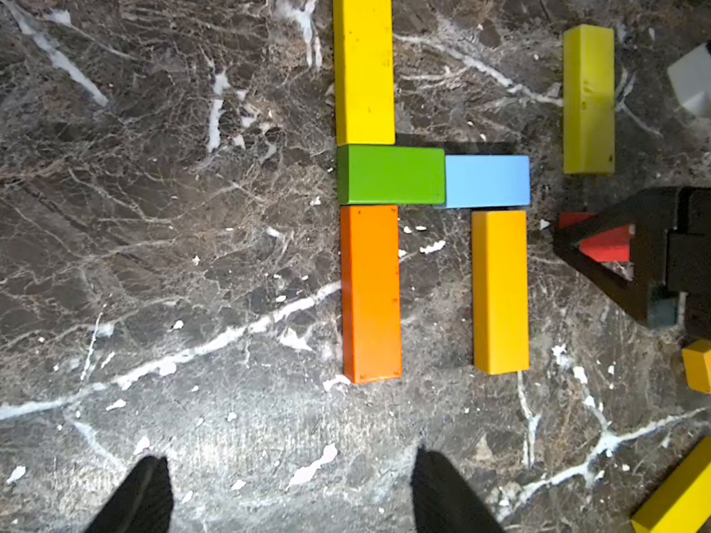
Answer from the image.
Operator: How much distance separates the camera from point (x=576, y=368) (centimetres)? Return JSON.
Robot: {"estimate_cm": 34.6}
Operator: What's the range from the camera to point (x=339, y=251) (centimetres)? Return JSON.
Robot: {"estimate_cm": 26.1}
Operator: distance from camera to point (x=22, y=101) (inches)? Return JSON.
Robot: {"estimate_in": 7.2}
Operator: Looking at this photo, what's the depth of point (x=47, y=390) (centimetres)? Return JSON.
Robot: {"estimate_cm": 20.1}
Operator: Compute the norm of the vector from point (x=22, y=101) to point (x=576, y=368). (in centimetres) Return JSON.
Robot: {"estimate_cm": 36.2}
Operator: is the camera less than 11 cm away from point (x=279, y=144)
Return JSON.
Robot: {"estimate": false}
